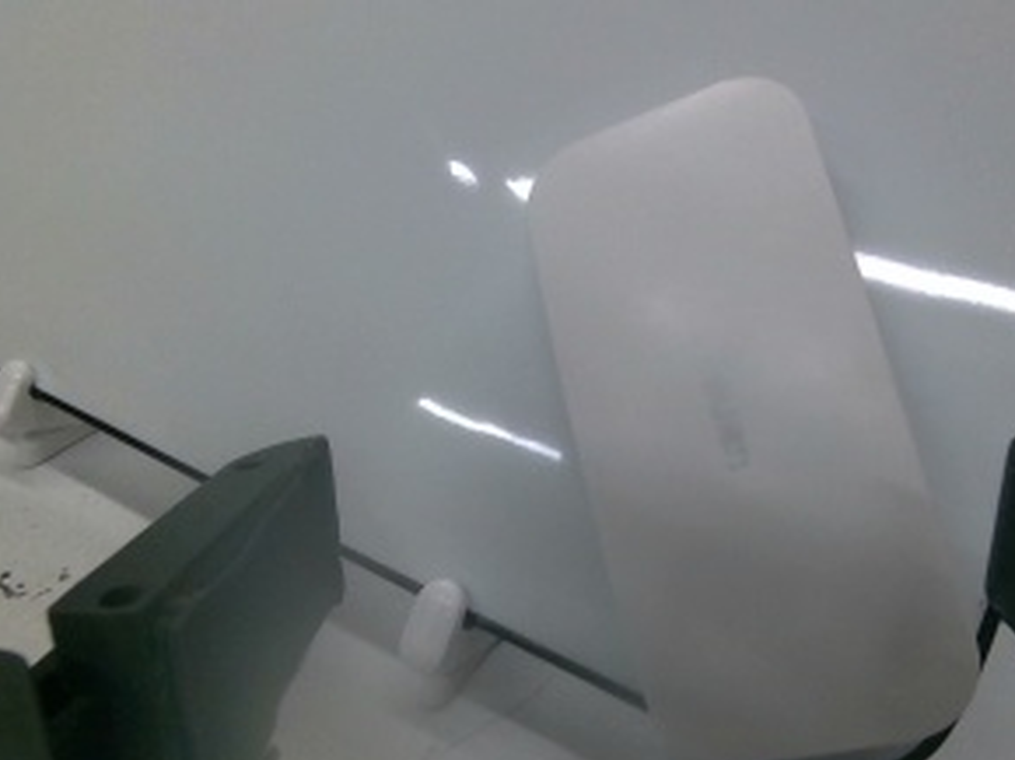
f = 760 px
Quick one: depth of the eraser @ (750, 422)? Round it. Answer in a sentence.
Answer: From where the picture was taken, the eraser @ (750, 422) is about 16 centimeters away.
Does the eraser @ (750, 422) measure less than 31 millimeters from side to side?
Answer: no
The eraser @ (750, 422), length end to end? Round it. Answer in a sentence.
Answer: At full length, the eraser @ (750, 422) measures close to 14 centimeters.
